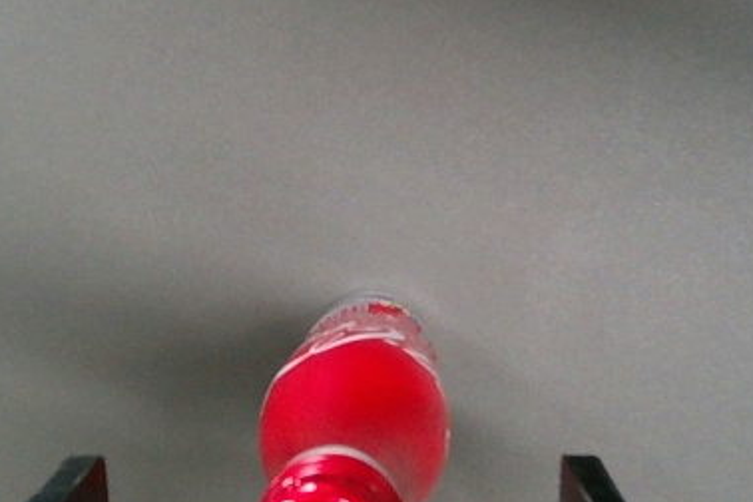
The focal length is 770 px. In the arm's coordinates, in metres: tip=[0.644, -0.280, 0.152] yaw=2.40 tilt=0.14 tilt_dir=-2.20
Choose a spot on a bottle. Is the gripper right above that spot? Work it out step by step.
Bottle: pixel (353, 423)
Where the gripper would land: (325, 469)
Offset right in the picture ≈ 0.006 m
Offset up in the picture ≈ 0.008 m
Picture right, in the arm's axes = (cos(yaw), sin(yaw)) = (cos(2.40), sin(2.40)) = (-0.737, 0.675)
Picture up, in the arm's axes = (-sin(yaw), cos(yaw)) = (-0.675, -0.737)
Move = offset right * picture right + offset up * picture up = 0.006 * (-0.737, 0.675) + 0.008 * (-0.675, -0.737) = (-0.010, -0.002) m
Target = tip + move = (0.644, -0.280) + (-0.010, -0.002) = (0.634, -0.282) m
Length of the move = sqrt((-0.010)^2 + (-0.002)^2) = 0.010 m
Lined up (within 0.02 m)? 0.010 < 0.02, so yes
